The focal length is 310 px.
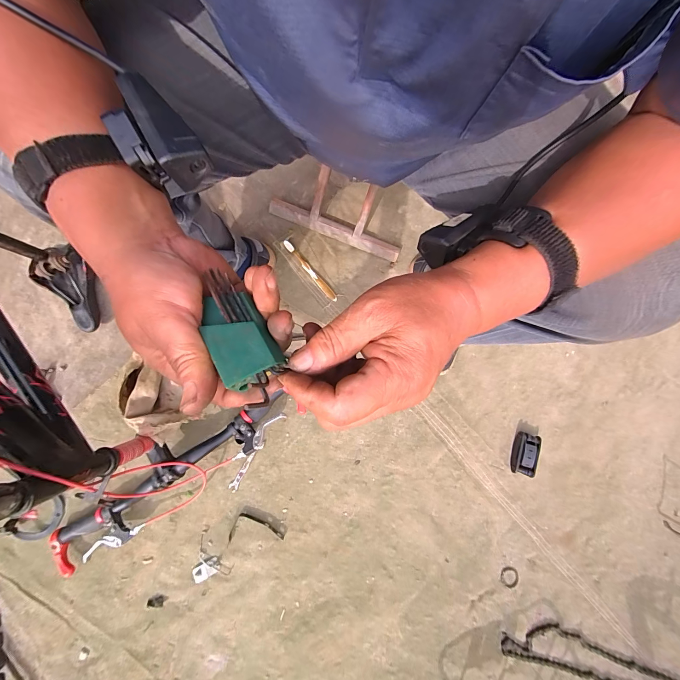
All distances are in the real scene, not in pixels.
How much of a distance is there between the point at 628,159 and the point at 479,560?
0.707 meters

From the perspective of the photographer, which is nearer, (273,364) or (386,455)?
(273,364)

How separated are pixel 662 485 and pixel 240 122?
39.57 inches

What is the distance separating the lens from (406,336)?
17.6 centimetres

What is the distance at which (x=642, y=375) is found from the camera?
704mm

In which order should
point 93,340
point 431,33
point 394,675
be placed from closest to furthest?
point 431,33, point 394,675, point 93,340

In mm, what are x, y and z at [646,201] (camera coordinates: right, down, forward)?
(191, -86, 192)

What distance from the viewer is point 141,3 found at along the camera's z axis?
0.265 meters

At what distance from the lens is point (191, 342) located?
17.5cm

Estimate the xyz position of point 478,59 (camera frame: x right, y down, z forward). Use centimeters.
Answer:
(7.2, -14.5, 16.0)

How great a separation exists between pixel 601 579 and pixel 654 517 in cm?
16.9

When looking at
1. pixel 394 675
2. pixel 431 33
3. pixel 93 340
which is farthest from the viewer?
pixel 93 340

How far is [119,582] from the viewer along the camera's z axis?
607 mm

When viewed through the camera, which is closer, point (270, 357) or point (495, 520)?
point (270, 357)

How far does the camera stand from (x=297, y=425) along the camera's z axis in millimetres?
670

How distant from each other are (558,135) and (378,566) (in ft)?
2.416

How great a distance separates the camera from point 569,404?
69.6 centimetres

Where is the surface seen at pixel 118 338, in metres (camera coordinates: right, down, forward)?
(-0.502, -0.004, 0.701)

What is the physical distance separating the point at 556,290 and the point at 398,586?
0.658m

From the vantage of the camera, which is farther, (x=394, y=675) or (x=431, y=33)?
(x=394, y=675)

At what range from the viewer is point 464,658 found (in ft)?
1.916

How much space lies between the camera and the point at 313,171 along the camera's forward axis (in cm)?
76.5

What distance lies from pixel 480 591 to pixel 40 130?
0.879 metres
